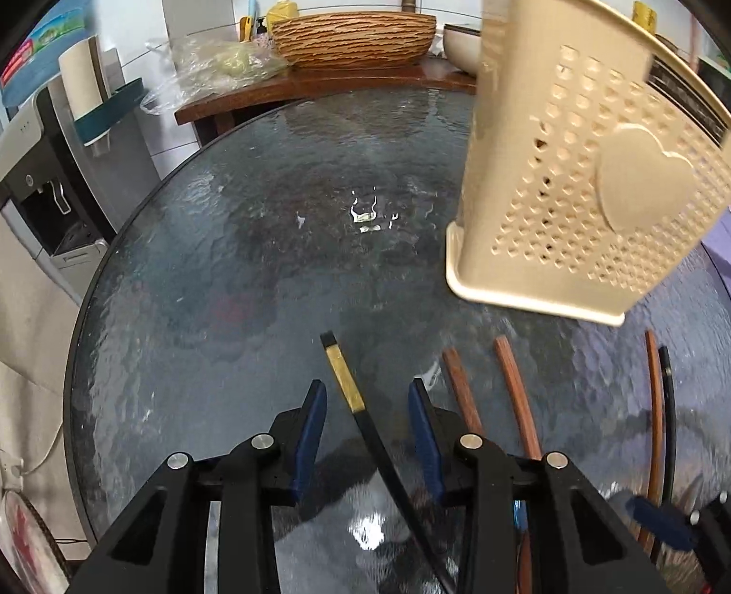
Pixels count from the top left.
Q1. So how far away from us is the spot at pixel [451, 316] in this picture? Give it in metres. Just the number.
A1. 0.151

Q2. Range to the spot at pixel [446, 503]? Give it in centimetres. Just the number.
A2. 6.2

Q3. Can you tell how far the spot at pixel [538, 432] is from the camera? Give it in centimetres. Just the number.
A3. 11.3

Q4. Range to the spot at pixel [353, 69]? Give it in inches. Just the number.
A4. 18.6

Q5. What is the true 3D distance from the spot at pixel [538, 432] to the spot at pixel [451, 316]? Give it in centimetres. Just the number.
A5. 7.7

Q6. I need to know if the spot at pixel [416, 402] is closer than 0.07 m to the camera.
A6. nope

